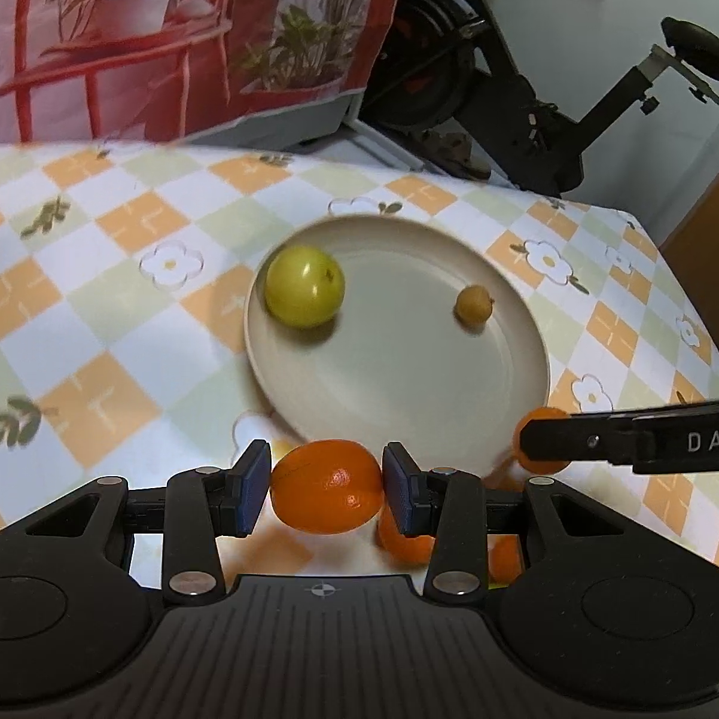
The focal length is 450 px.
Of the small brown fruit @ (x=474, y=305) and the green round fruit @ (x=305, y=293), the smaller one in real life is the small brown fruit.
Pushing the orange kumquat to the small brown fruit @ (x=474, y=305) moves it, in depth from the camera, farther
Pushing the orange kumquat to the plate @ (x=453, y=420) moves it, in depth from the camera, farther
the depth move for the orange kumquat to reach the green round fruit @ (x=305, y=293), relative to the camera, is farther
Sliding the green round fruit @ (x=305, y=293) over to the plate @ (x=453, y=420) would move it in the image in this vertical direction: down.
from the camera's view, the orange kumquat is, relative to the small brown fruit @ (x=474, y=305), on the left.
